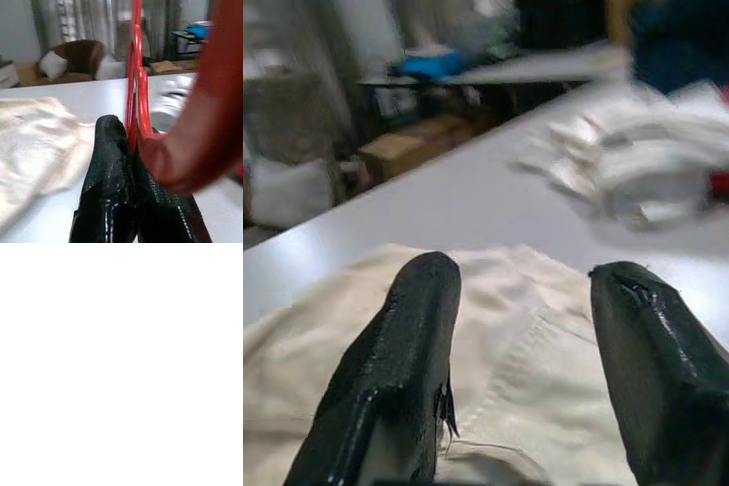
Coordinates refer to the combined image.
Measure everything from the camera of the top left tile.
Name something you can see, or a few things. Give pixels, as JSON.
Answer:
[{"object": "red hanger", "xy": [133, 76]}]

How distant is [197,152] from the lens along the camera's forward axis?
0.068 m

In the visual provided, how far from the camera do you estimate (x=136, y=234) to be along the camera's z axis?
0.070 m

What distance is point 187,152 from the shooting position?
69mm

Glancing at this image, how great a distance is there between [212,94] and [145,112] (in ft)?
0.083

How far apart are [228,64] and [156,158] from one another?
3.8 cm

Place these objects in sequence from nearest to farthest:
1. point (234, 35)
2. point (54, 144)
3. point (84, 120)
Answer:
point (234, 35), point (54, 144), point (84, 120)

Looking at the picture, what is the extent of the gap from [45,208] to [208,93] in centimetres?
25.6

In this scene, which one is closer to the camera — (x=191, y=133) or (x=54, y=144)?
(x=191, y=133)

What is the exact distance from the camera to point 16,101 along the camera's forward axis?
415 millimetres

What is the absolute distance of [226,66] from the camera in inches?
2.58

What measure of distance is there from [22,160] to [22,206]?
0.206 feet

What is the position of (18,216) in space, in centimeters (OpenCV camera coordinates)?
(-12.7, 11.7, 24.7)

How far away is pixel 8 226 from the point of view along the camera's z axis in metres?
0.237

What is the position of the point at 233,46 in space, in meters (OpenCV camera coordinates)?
(0.034, -0.023, 0.064)

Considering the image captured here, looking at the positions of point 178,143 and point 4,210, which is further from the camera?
point 4,210

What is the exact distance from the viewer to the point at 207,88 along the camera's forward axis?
69 mm

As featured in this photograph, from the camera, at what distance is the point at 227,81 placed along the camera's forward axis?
6.6cm
